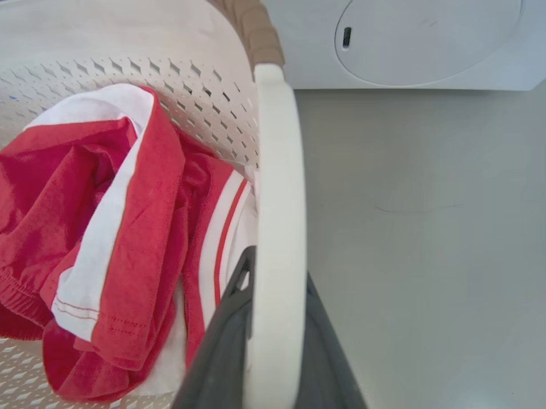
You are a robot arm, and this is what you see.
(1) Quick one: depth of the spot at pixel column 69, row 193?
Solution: 0.168 meters
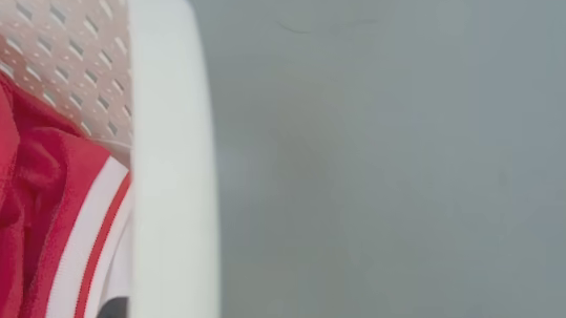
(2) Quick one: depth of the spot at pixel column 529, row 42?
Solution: 0.469 meters
